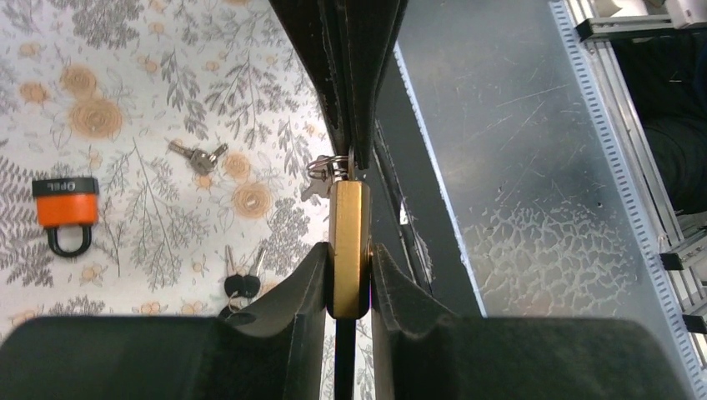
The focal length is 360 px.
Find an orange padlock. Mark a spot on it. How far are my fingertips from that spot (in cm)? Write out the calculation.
Where the fingertips would meet: pixel (350, 249), depth ≈ 14.9 cm
Orange padlock: pixel (65, 195), depth ≈ 31.6 cm
Ahead = object depth − fingertip depth = 31.6 − 14.9 = 16.7 cm
Right of the fingertips ≈ -25.6 cm
Down from the fingertips ≈ -2.6 cm
Distance = √(ahead² + right² + down²) = √(16.7² + (-25.6)² + (-2.6)²) = 30.7 cm
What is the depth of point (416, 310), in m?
0.079
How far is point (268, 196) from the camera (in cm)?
40.0
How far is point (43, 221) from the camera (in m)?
0.311
